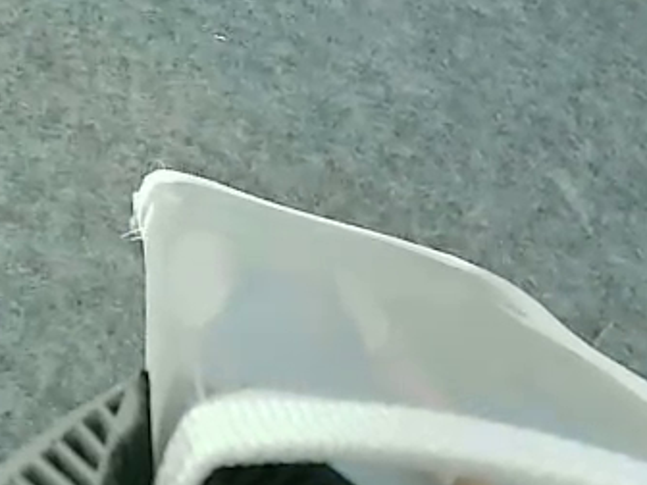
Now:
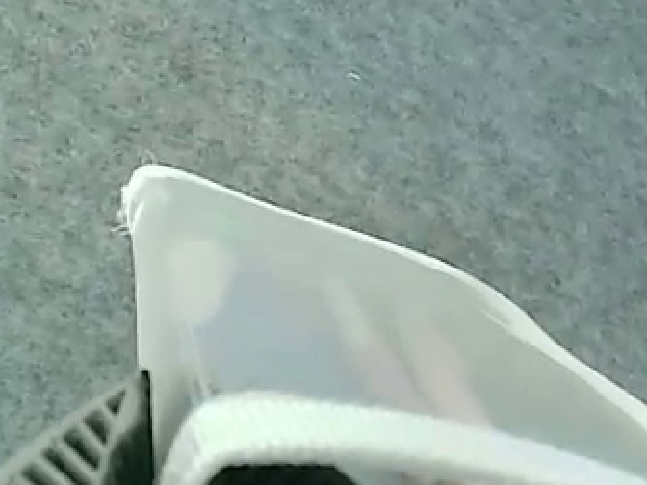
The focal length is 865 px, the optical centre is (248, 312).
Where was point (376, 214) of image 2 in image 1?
[263, 174]
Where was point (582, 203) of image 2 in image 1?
[473, 128]
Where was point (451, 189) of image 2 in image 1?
[337, 136]
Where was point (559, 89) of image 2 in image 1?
[434, 18]
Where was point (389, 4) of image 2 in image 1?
out of view
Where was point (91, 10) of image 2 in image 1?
out of view
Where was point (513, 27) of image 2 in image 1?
out of view
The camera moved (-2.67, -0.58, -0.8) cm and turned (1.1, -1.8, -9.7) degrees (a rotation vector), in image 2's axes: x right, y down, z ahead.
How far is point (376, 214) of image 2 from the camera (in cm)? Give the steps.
In image 1: (263, 174)
Lens distortion: small
Without the rotation = (263, 174) rotated by (-1.1, 1.8, 9.7) degrees = (312, 197)
Parallax in x = 312 - 376 = -64 px
Pixels from centre = 312 - 248 = 64 px
Depth = (focal length * move right - pixels from centre * move ahead) / parallax = (865 * (-2.67) - 64 * (-0.8)) / (-64) = (-2309.55 - (-51.2)) / (-64) = -2258.35 / (-64) = 35.3 cm
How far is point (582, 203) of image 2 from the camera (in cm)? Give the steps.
In image 1: (473, 128)
Lens distortion: small
Without the rotation = (473, 128) rotated by (-1.1, 1.8, 9.7) degrees = (528, 187)
Parallax in x = 528 - 582 = -54 px
Pixels from centre = 528 - 248 = 280 px
Depth = (focal length * move right - pixels from centre * move ahead) / parallax = (865 * (-2.67) - 280 * (-0.8)) / (-54) = (-2309.55 - (-224)) / (-54) = -2085.55 / (-54) = 38.6 cm
